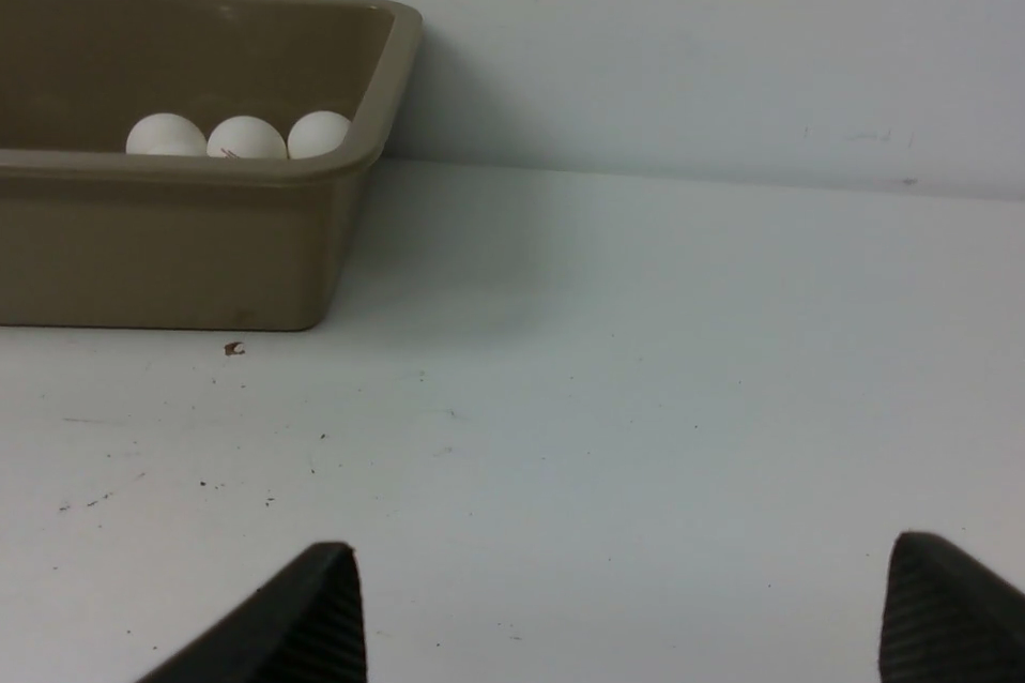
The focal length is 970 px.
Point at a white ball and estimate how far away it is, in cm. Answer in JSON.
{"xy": [243, 137], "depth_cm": 50.6}
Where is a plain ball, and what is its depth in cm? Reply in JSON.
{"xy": [167, 134], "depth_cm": 50.0}
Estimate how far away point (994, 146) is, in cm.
58.7
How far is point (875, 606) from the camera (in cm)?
32.2
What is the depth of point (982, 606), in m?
0.095
